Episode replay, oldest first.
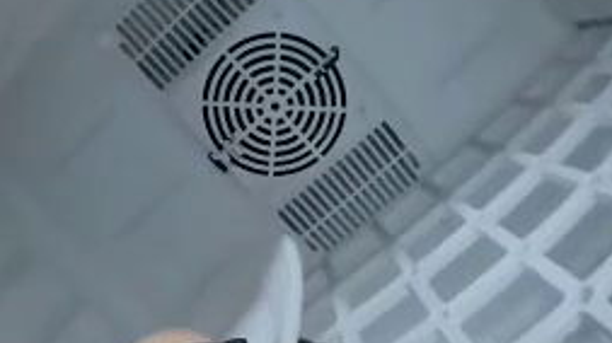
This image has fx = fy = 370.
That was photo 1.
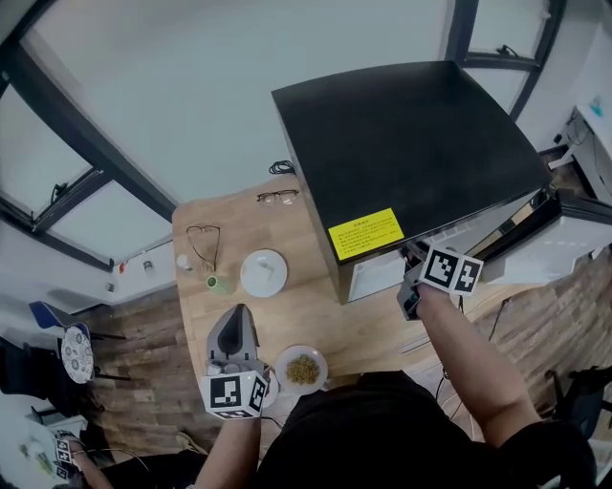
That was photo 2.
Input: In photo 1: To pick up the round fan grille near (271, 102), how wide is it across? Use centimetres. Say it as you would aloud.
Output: eight centimetres
